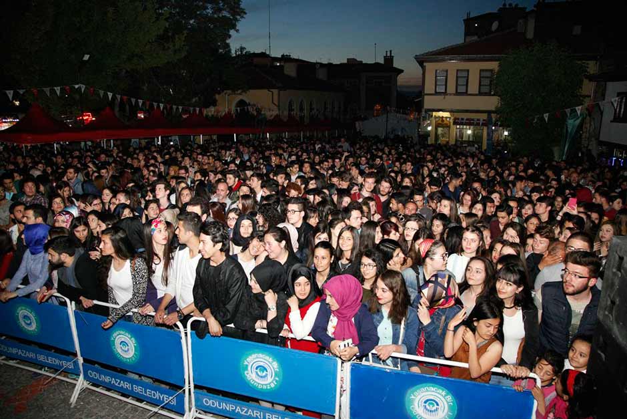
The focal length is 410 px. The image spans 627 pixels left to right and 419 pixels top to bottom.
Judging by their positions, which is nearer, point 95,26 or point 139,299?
point 139,299

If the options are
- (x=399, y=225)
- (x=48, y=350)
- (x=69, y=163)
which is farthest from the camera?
(x=69, y=163)

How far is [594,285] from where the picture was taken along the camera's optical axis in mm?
4309

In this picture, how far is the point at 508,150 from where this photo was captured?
89.6 ft

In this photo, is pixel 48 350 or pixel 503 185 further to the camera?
pixel 503 185

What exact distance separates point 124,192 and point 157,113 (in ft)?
44.3

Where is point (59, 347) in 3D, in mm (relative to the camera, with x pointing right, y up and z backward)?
(-3083, -1669, -4949)

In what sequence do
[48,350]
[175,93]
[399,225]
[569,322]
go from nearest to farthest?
[569,322] → [48,350] → [399,225] → [175,93]

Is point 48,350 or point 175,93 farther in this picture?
point 175,93

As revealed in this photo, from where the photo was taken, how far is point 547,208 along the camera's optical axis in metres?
7.50

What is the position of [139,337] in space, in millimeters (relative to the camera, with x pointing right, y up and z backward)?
(-1892, -1387, -4438)

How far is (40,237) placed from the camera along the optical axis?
5.35 meters

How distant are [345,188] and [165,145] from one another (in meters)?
17.6

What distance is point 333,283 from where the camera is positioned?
368 cm

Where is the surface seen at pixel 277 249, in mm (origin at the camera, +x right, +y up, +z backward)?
(-416, -458, -4664)

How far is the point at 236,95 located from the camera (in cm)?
4169

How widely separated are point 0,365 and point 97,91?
18188mm

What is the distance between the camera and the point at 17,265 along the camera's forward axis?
5.57 m

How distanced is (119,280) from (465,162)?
14.1 metres

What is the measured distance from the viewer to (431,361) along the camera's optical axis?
3.52 metres

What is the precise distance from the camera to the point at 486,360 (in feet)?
11.4

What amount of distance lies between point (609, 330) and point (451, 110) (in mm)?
34466

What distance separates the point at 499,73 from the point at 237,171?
16.8 m
